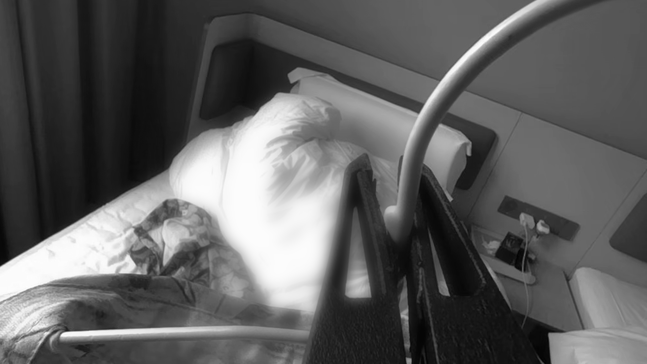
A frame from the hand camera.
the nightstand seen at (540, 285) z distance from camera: 1.71 m
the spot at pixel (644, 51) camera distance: 1.41 m
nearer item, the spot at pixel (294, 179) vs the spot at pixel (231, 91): the spot at pixel (294, 179)
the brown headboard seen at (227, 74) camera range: 1.69 m
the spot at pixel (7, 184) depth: 1.65 m
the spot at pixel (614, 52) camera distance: 1.44 m
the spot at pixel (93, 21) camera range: 1.84 m
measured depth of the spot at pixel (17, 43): 1.56 m
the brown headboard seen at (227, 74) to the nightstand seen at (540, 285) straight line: 1.59 m
